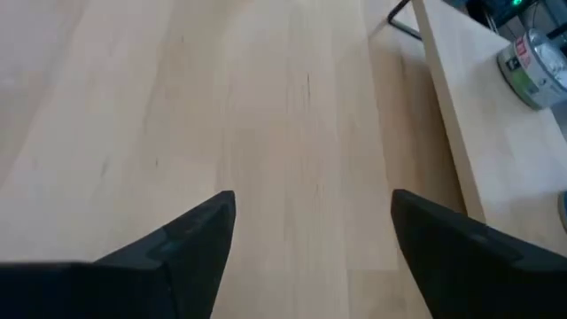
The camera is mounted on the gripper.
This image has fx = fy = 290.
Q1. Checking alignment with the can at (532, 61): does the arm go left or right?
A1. To bring the tool in line with the can at (532, 61), nudge it right.

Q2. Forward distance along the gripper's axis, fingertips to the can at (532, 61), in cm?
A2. For the fingertips to be even with the can at (532, 61), the arm must advance 21.7 cm.

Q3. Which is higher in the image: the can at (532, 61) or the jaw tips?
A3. The can at (532, 61) is higher in the image.

